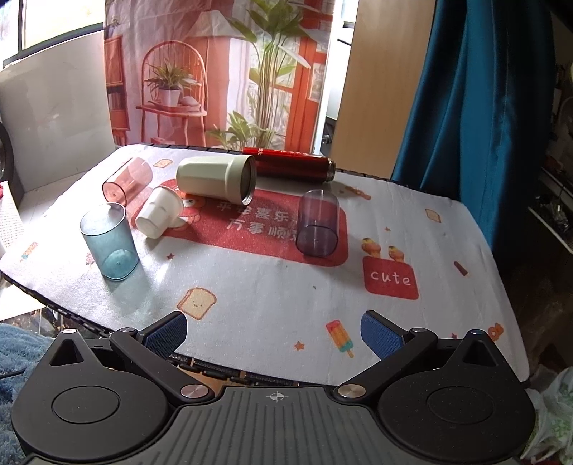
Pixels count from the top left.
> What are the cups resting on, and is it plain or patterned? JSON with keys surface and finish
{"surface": "table", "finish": "patterned"}
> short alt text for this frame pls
Gripper facing cups on a table
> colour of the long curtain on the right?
dark blue
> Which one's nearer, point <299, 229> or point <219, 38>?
The closer one is point <299, 229>.
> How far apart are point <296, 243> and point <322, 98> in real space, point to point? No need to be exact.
Roughly 71 cm.
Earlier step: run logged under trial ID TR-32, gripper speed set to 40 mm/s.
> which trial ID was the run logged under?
TR-32
